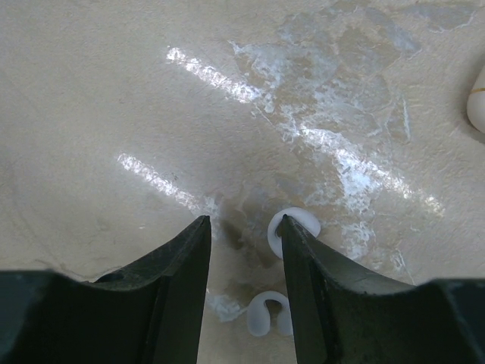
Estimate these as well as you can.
How far from the camera would you say the tiny white plastic earbud at 311,223 is? Reply in plain English. Depth: 6.2 in.
gripper to the tiny white plastic earbud at 311,223: go left or go right? Reply in plain English. For the tiny white plastic earbud at 311,223, it's right.
